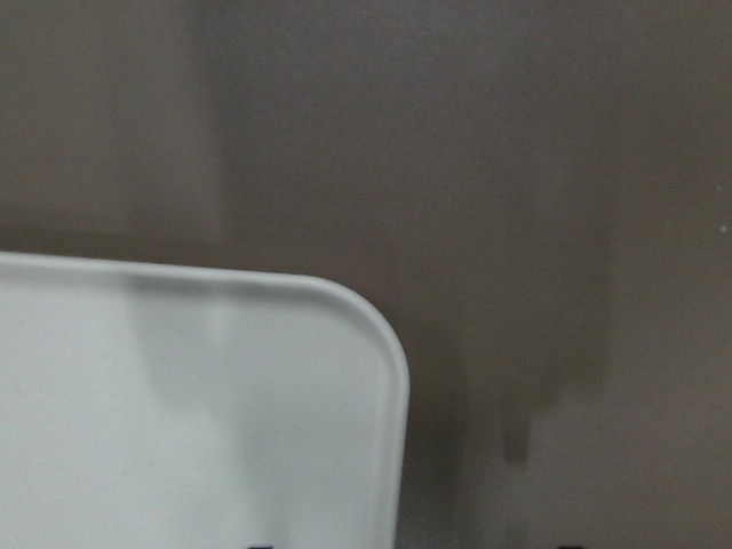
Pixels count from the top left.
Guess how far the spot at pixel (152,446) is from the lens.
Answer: Relative to the camera, the spot at pixel (152,446) sits at a depth of 182 mm.
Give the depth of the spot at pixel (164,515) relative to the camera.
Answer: The z-distance from the camera to the spot at pixel (164,515) is 187 mm.
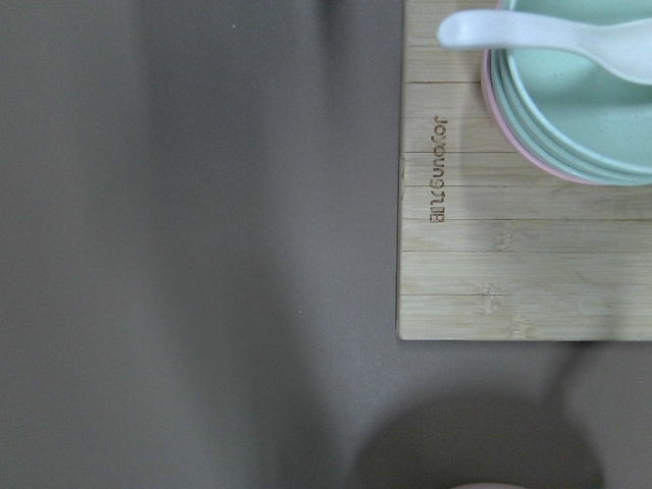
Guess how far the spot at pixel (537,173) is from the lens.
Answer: Relative to the camera, the spot at pixel (537,173) sits at a depth of 317 mm.
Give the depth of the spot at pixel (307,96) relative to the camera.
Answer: The z-distance from the camera to the spot at pixel (307,96) is 326 mm.
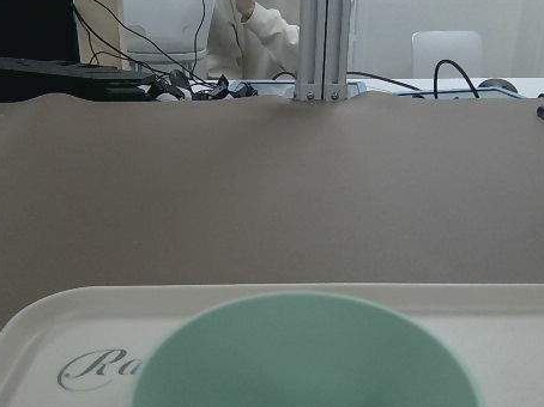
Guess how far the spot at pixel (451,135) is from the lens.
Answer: Relative to the camera, the spot at pixel (451,135) sits at a depth of 607 mm.
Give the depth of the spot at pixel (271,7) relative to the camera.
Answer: The z-distance from the camera to the spot at pixel (271,7) is 1692 mm.
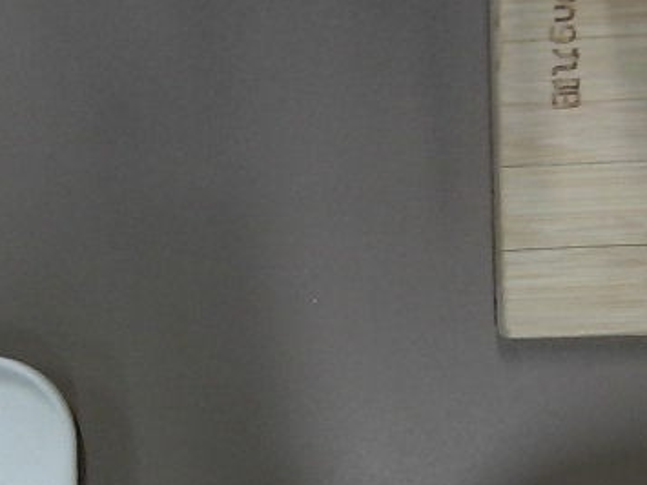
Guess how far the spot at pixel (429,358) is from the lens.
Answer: Relative to the camera, the spot at pixel (429,358) sits at a depth of 330 mm.
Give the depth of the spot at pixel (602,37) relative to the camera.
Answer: The z-distance from the camera to the spot at pixel (602,37) is 313 mm.
